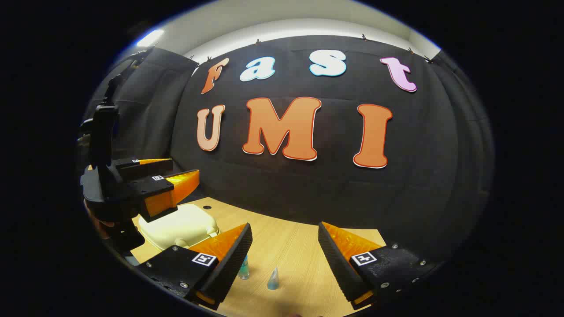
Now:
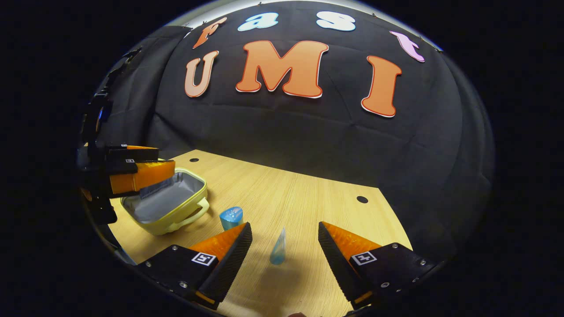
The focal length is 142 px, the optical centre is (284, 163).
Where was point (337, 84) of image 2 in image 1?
[329, 144]
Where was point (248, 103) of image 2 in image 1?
[254, 164]
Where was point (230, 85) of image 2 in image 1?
[237, 144]
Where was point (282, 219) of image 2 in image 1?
[282, 263]
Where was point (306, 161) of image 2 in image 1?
[307, 213]
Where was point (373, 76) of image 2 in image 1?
[364, 128]
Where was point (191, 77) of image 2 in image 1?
[203, 129]
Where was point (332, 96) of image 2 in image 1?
[326, 155]
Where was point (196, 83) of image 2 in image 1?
[208, 137]
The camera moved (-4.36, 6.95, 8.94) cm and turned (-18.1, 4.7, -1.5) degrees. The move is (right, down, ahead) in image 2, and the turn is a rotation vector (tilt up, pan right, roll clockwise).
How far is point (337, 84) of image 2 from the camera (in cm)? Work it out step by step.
Same point in image 1: (329, 144)
Lens distortion: too large to triangulate
Depth by eye ≈ 40.2 cm
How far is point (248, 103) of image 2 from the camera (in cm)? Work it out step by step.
Same point in image 1: (254, 164)
Lens distortion: too large to triangulate
Depth by eye ≈ 51.8 cm
